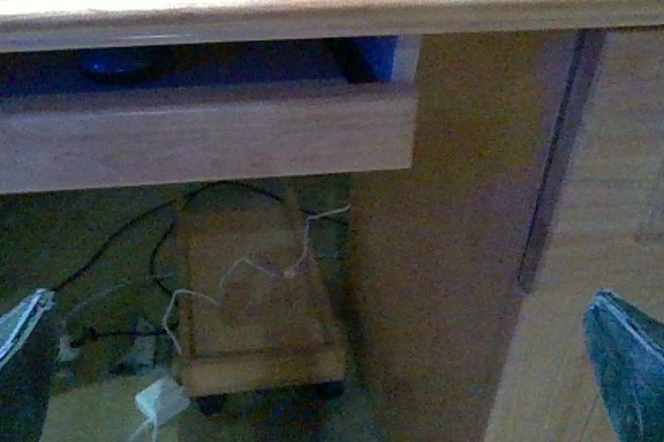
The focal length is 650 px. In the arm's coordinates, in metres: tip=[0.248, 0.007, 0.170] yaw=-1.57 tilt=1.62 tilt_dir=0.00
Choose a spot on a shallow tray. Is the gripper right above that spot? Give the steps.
Shallow tray: pixel (72, 140)
Where the gripper would land: (314, 418)
Error right in the image ≈ -0.114 m
Error up in the image ≈ 0.237 m
Image right, in the arm's axes = (cos(yaw), sin(yaw)) = (cos(-1.57), sin(-1.57)) = (0.001, -1.000)
Image up, in the arm's axes = (-sin(yaw), cos(yaw)) = (1.000, 0.001)
Move = error right * image right + error up * image up = -0.114 * (0.001, -1.000) + 0.237 * (1.000, 0.001) = (0.237, 0.114) m
Goal = tip + move = (0.248, 0.007) + (0.237, 0.114) = (0.485, 0.121) m
Length of the move = sqrt(0.237^2 + 0.114^2) = 0.263 m
Lined up (within 0.02 m)? 0.263 >= 0.02, so no
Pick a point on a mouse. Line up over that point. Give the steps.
Mouse: pixel (115, 67)
Where the gripper would land: (314, 418)
Error right in the image ≈ -0.091 m
Error up in the image ≈ 0.259 m
Image right, in the arm's axes = (cos(yaw), sin(yaw)) = (cos(-1.57), sin(-1.57)) = (0.001, -1.000)
Image up, in the arm's axes = (-sin(yaw), cos(yaw)) = (1.000, 0.001)
Move = error right * image right + error up * image up = -0.091 * (0.001, -1.000) + 0.259 * (1.000, 0.001) = (0.259, 0.091) m
Goal = tip + move = (0.248, 0.007) + (0.259, 0.091) = (0.507, 0.098) m
Length of the move = sqrt(0.259^2 + 0.091^2) = 0.275 m
Already lined up (within 0.02 m)? 0.275 >= 0.02, so no
